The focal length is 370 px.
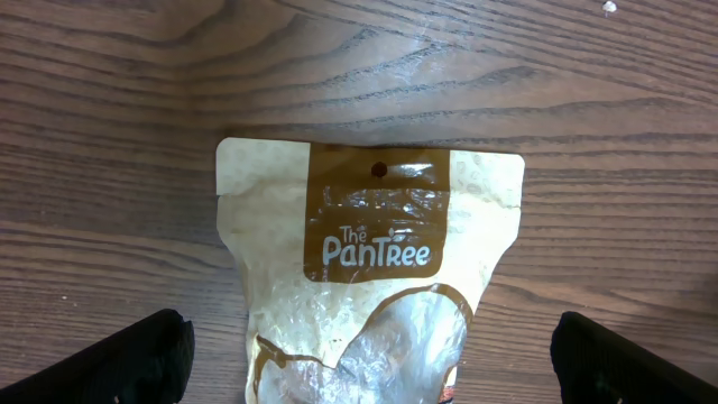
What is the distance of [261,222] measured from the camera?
171 mm

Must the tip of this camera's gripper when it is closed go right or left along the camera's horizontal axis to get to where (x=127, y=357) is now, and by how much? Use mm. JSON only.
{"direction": "left", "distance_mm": 45}

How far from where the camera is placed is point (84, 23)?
0.157 meters

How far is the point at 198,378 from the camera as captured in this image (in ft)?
0.748

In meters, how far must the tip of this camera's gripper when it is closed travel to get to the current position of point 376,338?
0.103

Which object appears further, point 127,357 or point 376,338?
point 376,338

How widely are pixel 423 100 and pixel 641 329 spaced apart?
0.230 meters

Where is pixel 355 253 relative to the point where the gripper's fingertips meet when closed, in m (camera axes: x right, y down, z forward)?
(-0.002, -0.010, 0.078)

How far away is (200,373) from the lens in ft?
0.743

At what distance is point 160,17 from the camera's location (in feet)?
0.522

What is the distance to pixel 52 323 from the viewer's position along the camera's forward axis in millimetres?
204

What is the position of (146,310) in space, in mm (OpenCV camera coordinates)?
(-123, 62, 207)

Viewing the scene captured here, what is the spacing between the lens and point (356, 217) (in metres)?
0.172

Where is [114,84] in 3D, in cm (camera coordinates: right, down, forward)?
(-11.3, -5.4, 16.6)

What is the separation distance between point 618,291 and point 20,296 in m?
0.360

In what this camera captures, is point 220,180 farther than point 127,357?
Yes

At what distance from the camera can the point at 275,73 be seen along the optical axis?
0.565 ft

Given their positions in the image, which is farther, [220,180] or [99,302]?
[99,302]

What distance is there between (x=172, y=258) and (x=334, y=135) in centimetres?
11.2

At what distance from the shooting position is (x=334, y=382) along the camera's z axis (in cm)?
19.6

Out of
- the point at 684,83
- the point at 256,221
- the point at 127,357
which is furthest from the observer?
the point at 684,83

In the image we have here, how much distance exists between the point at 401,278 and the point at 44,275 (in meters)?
0.190

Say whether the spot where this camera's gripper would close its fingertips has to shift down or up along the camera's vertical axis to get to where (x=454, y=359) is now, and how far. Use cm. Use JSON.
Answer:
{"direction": "down", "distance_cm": 6.2}

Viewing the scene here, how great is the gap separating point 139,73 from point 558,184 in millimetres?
224

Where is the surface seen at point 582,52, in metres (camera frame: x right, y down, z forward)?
(0.114, -0.077, 0.184)

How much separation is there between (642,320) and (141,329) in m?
0.305

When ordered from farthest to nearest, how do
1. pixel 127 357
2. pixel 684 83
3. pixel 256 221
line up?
1. pixel 684 83
2. pixel 256 221
3. pixel 127 357
